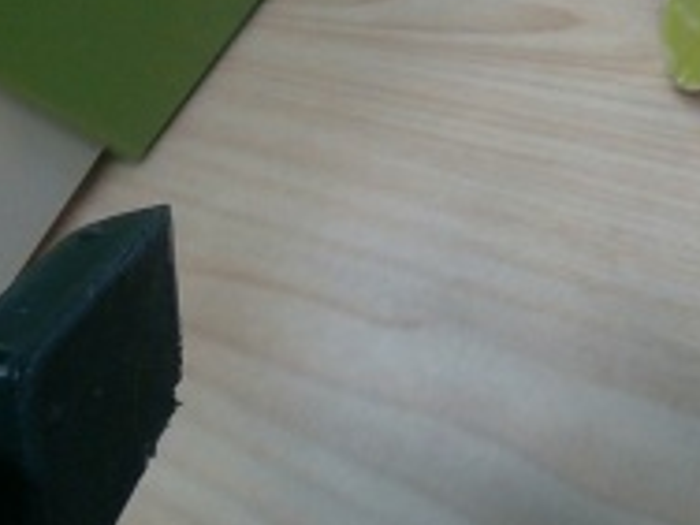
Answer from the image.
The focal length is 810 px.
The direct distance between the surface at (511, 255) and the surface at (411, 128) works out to 4 centimeters.
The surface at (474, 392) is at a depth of 14 centimeters.
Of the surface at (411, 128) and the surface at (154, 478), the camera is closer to the surface at (154, 478).
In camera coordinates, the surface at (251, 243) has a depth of 17 centimeters.
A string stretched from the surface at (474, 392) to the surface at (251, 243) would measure 6 centimeters.
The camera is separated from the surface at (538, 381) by 14 centimeters.
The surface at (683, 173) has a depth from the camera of 16 centimeters.
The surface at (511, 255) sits 16 centimeters from the camera.
